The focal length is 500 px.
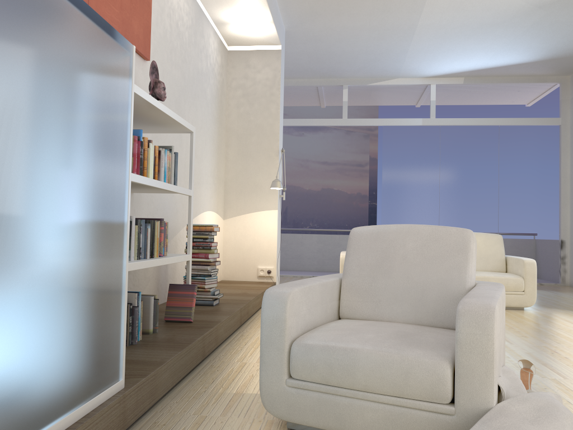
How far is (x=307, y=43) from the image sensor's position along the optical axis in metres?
7.31

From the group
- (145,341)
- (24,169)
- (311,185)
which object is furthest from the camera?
(311,185)

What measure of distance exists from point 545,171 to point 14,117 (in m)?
8.89

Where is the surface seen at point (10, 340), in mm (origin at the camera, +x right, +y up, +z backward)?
(-728, -330, -1311)

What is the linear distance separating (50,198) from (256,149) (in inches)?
199

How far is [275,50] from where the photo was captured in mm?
6469

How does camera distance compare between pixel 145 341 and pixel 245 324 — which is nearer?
pixel 145 341

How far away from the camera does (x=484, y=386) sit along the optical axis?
1.68m

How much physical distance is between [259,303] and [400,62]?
4.96 metres

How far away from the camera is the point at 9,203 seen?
1.30m

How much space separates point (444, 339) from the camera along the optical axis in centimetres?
201

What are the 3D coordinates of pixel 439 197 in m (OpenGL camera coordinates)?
(2.69, 0.31, -8.71)

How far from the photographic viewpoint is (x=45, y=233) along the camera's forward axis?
1457 mm

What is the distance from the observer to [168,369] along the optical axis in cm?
243

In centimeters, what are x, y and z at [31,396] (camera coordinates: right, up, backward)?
(-72, -51, -140)

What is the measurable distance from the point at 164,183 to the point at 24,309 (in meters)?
1.74

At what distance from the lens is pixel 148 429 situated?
200 cm

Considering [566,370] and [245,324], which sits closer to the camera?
[566,370]

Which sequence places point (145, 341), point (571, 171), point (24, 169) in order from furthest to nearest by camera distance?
1. point (571, 171)
2. point (145, 341)
3. point (24, 169)

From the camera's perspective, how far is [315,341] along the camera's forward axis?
2.00m

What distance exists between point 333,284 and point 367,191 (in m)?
13.6

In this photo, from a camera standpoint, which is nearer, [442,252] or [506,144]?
[442,252]

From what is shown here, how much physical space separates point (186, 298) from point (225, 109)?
3548mm
